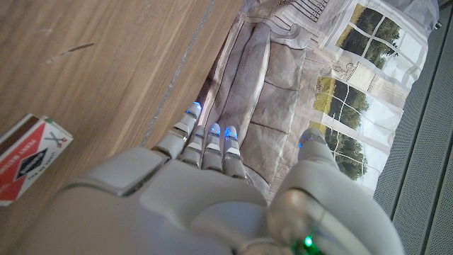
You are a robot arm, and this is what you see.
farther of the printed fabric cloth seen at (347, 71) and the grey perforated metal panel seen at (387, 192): The grey perforated metal panel.
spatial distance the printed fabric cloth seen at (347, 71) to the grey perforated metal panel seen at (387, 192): 102.3 cm.
